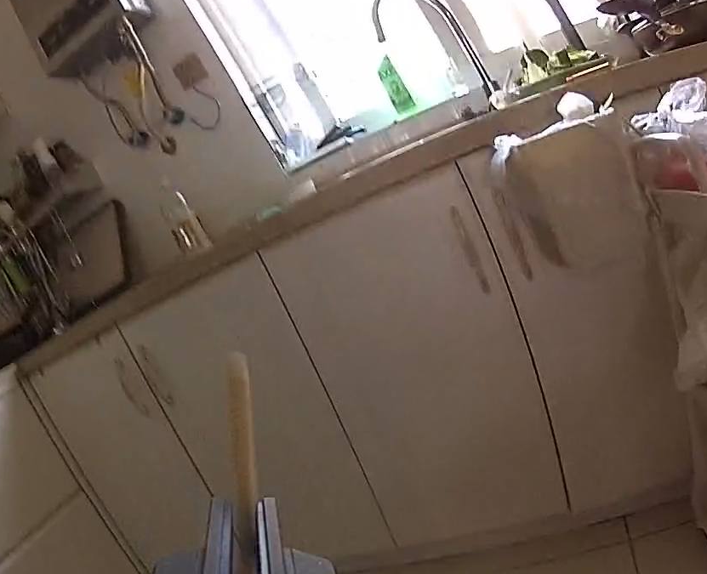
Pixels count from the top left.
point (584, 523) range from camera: 90.7cm.
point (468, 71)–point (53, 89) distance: 130.8cm.
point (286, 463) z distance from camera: 102.0cm.
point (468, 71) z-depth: 126.2cm.
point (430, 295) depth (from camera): 86.6cm.
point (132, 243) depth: 156.4cm.
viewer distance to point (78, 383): 109.5cm.
